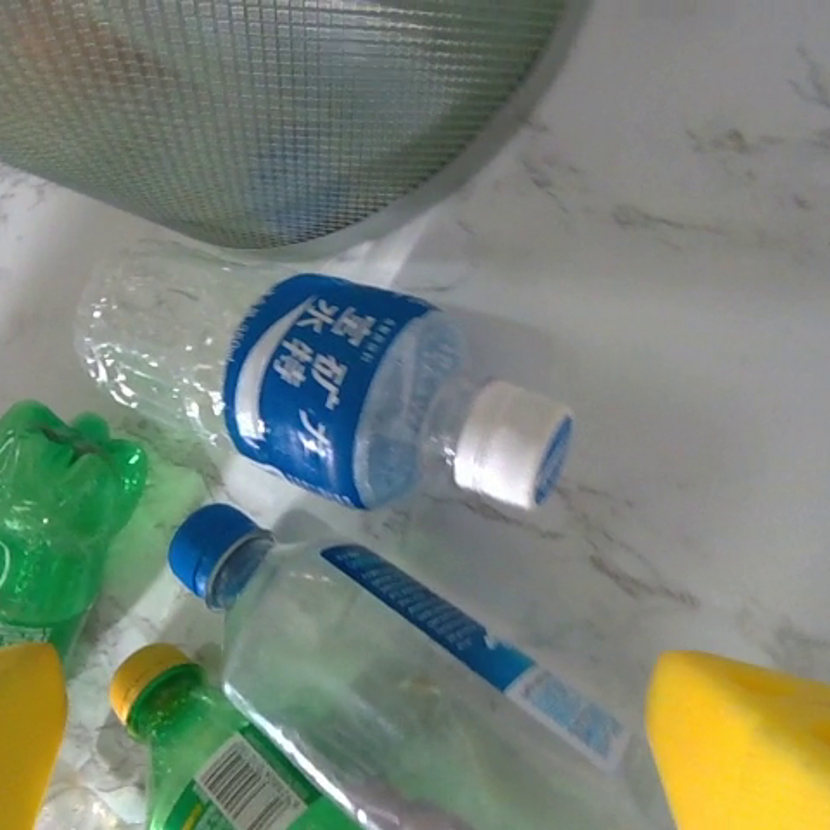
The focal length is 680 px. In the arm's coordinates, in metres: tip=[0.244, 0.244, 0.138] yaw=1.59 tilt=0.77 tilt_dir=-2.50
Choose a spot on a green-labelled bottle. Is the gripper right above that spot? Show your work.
Green-labelled bottle: pixel (220, 777)
Where the gripper would land: (566, 605)
Offset right in the picture ≈ -0.086 m
Offset up in the picture ≈ -0.047 m
Picture right, in the arm's axes = (cos(yaw), sin(yaw)) = (cos(1.59), sin(1.59)) = (-0.019, 1.000)
Picture up, in the arm's axes = (-sin(yaw), cos(yaw)) = (-1.000, -0.019)
Move = offset right × picture right + offset up × picture up = -0.086 × (-0.019, 1.000) + (-0.047) × (-1.000, -0.019) = (0.049, -0.085) m
New position = tip + move = (0.244, 0.244) + (0.049, -0.085) = (0.293, 0.159) m
Length of the move = √(0.049² + (-0.085)²) = 0.098 m
Lined up (within 0.02 m)? 0.098 ≥ 0.02, so no
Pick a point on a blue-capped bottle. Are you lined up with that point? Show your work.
Blue-capped bottle: pixel (424, 721)
Where the gripper would land: (566, 605)
Offset right in the picture ≈ -0.025 m
Offset up in the picture ≈ -0.026 m
Picture right, in the arm's axes = (cos(yaw), sin(yaw)) = (cos(1.59), sin(1.59)) = (-0.019, 1.000)
Picture up, in the arm's axes = (-sin(yaw), cos(yaw)) = (-1.000, -0.019)
Move = offset right × picture right + offset up × picture up = -0.025 × (-0.019, 1.000) + (-0.026) × (-1.000, -0.019) = (0.026, -0.025) m
New position = tip + move = (0.244, 0.244) + (0.026, -0.025) = (0.270, 0.219) m
Length of the move = √(0.026² + (-0.025)²) = 0.036 m
Lined up (within 0.02 m)? 0.036 ≥ 0.02, so no
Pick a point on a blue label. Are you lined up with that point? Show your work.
Blue label: pixel (308, 350)
Where the gripper would land: (566, 605)
Offset right in the picture ≈ -0.048 m
Offset up in the picture ≈ 0.068 m
Picture right, in the arm's axes = (cos(yaw), sin(yaw)) = (cos(1.59), sin(1.59)) = (-0.019, 1.000)
Picture up, in the arm's axes = (-sin(yaw), cos(yaw)) = (-1.000, -0.019)
Move = offset right × picture right + offset up × picture up = -0.048 × (-0.019, 1.000) + 0.068 × (-1.000, -0.019) = (-0.067, -0.049) m
New position = tip + move = (0.244, 0.244) + (-0.067, -0.049) = (0.177, 0.195) m
Length of the move = √((-0.067)² + (-0.049)²) = 0.083 m
Lined up (within 0.02 m)? 0.083 ≥ 0.02, so no
